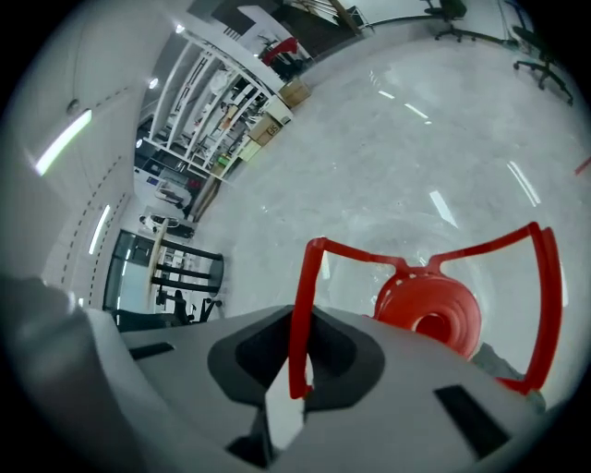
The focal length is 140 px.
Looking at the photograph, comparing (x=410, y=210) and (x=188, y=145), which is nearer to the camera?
(x=410, y=210)

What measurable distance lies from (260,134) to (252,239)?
1.696m

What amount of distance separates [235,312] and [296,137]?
193.6 centimetres

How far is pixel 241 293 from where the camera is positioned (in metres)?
1.138

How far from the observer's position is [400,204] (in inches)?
20.15

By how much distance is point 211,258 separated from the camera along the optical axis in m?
1.605

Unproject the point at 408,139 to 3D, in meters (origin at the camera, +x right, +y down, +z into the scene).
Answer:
(0.594, -0.534, 0.542)

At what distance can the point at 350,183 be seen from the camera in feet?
2.374

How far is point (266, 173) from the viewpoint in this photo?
1.540m

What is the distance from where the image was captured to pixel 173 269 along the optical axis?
142.9 cm

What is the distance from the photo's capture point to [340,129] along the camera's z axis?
0.933 meters

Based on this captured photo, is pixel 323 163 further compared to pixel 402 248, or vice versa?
pixel 323 163

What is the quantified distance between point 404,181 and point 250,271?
1221mm

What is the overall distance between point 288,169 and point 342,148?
553 millimetres

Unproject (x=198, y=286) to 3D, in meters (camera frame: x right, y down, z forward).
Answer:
(-1.174, 0.578, 1.348)

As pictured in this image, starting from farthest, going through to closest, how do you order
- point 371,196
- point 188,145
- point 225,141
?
point 225,141, point 188,145, point 371,196

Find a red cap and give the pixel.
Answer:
[427, 314]

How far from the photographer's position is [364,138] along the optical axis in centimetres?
75.1
